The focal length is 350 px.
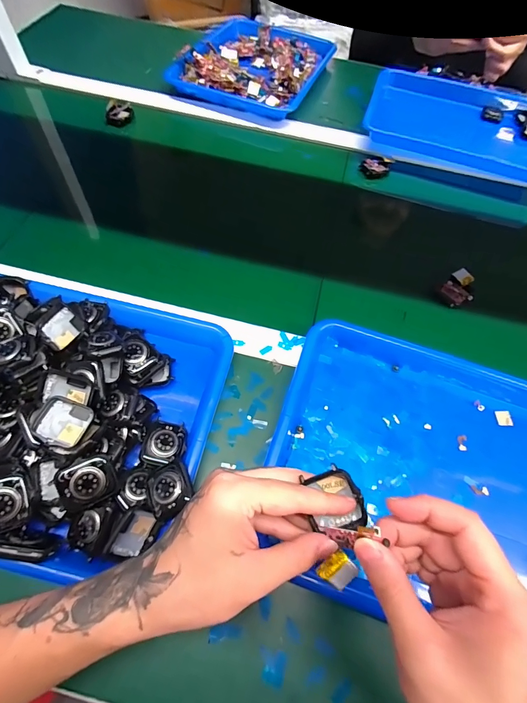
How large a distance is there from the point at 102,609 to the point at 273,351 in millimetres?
267

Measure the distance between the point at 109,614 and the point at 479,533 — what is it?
0.207m

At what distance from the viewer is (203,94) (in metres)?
0.614

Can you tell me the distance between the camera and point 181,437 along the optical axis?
1.082ft

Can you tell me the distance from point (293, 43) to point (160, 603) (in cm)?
93.5

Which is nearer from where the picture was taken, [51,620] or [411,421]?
[51,620]

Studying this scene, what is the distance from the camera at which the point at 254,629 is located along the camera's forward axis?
27.6cm

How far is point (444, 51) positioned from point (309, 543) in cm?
86.8

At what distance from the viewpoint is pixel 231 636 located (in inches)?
10.79

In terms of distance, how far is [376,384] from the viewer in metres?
0.377

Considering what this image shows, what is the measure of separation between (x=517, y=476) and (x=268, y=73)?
783mm

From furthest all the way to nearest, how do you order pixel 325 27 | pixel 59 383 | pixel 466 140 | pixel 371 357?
1. pixel 325 27
2. pixel 466 140
3. pixel 371 357
4. pixel 59 383

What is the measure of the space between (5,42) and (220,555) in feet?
2.767

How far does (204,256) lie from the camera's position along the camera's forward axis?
1.479 m

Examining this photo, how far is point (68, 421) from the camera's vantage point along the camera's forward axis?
30.2cm

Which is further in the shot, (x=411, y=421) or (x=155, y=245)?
(x=155, y=245)

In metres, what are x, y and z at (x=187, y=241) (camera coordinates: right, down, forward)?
(-0.321, -0.465, 1.470)

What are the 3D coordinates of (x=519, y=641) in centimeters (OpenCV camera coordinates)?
(12.2, 13.8, 16.6)

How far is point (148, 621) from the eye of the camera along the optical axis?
190 millimetres

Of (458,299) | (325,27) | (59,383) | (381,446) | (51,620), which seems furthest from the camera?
(325,27)

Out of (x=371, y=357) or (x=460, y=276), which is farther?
(x=460, y=276)

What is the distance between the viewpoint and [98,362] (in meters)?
0.319

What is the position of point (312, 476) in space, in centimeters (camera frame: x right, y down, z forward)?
(3.3, 8.3, 23.1)
